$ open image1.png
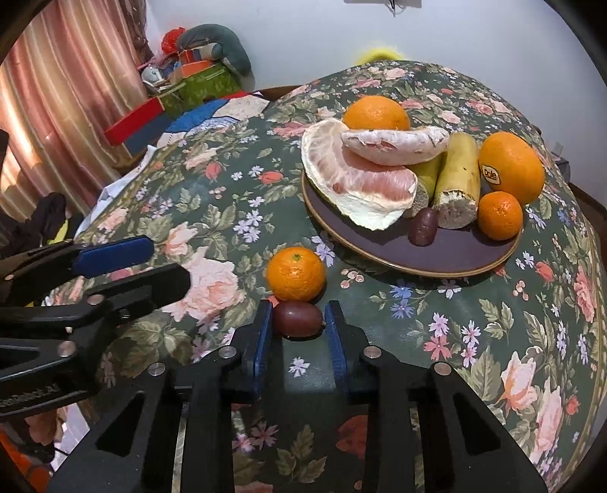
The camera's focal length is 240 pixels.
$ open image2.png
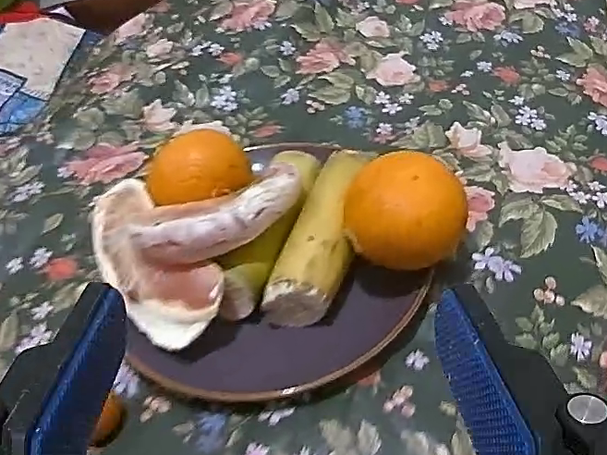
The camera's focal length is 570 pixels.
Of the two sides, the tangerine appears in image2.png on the left.
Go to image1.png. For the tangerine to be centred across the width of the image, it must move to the left.
